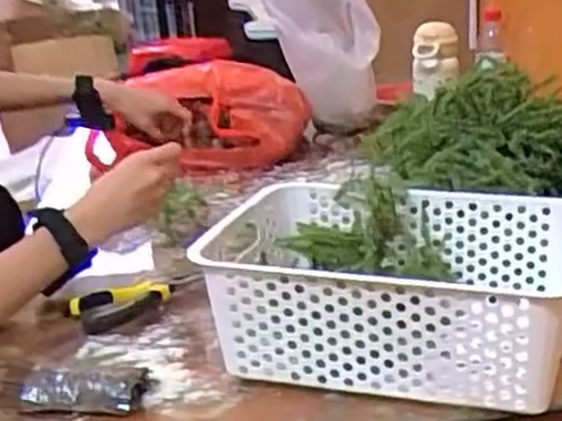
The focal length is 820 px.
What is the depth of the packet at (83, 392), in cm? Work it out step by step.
Edge pixels: (17, 390), (147, 390)
True size ≈ 10.5 cm
Apparent size = 147 − 17 = 130 px
Distance = focal length × true size / apparent size = 820 × 10.5 / 130 = 66.2 cm
